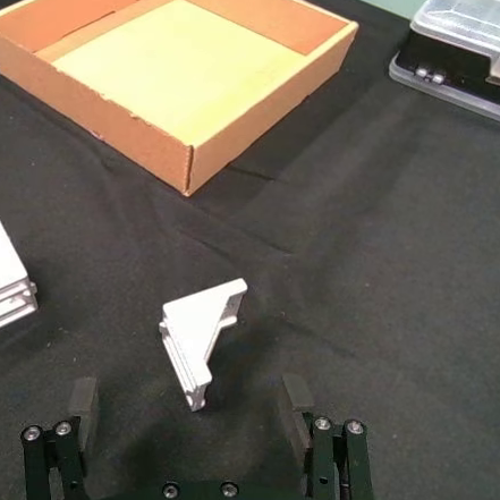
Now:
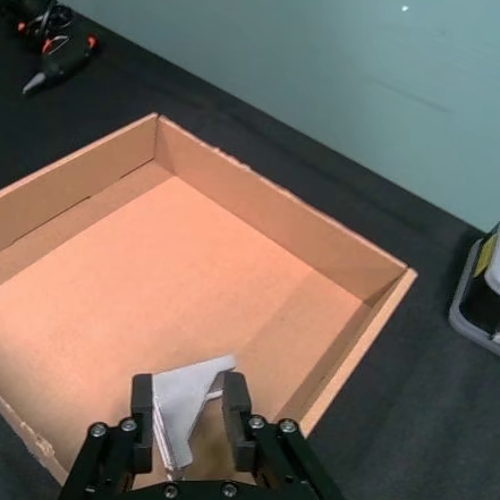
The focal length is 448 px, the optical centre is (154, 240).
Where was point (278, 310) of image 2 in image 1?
[259, 69]
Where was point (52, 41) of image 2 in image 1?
out of view
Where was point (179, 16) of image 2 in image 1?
out of view
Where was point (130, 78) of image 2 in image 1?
out of view
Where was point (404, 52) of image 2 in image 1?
out of view
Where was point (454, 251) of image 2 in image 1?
[400, 37]
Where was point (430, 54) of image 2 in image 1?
out of view
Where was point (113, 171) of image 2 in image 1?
out of view
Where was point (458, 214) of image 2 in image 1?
hidden
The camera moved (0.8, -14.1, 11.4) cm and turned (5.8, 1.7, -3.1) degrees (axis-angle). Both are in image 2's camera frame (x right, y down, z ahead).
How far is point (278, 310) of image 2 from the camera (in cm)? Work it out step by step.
Match in image 1: (259, 69)
Lens distortion: small
With the camera's turn undone = (259, 69) rotated by (-5.8, -1.7, 3.1) degrees = (250, 125)
Shift in y = 125 - 310 = -185 px
Pixels from centre = 125 - 240 = -115 px
Depth = (focal length * move down - pixels from centre * move ahead) / shift = (448 * (-14.1) - (-115) * 11.4) / (-185) = (-6316.8 - (-1311)) / (-185) = -5005.8 / (-185) = 27.1 cm
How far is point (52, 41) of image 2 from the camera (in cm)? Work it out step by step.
Match in image 1: out of view, so can't triangulate
Depth: about 42.2 cm
